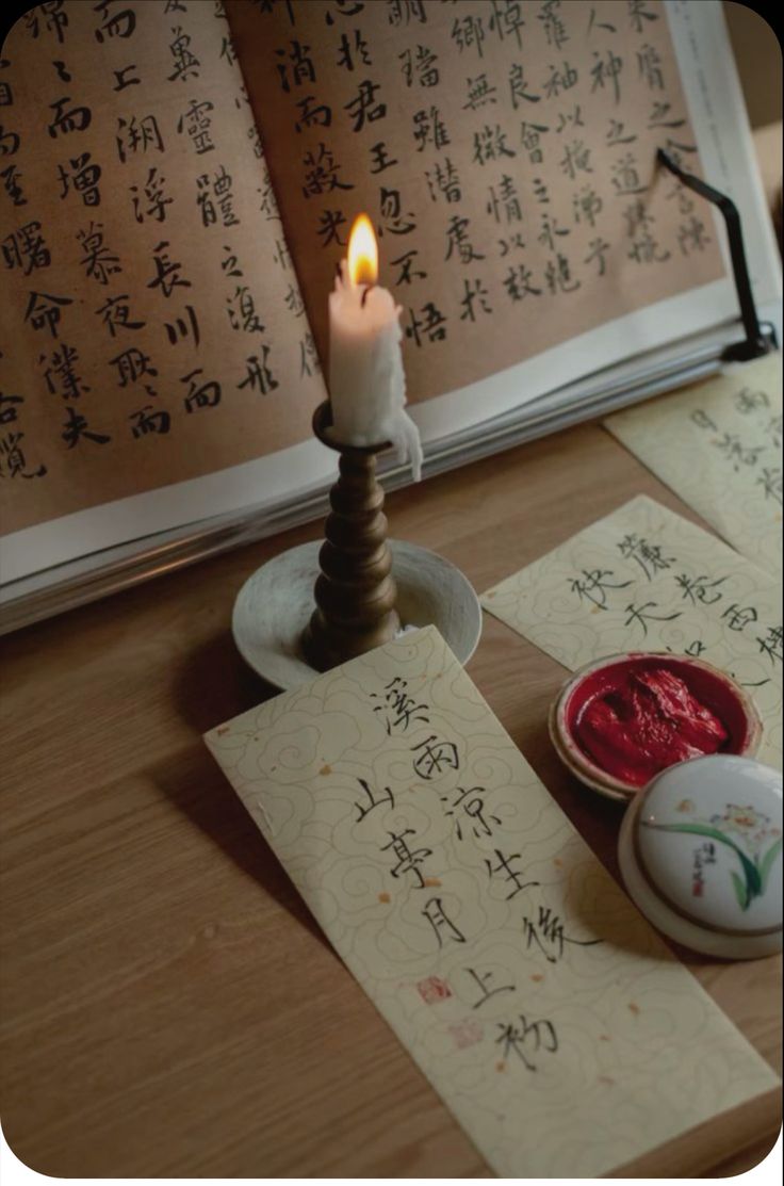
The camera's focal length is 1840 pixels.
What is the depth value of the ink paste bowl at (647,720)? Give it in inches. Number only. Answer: 23
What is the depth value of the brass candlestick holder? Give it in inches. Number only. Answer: 24
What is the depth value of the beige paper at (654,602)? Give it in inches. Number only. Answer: 26
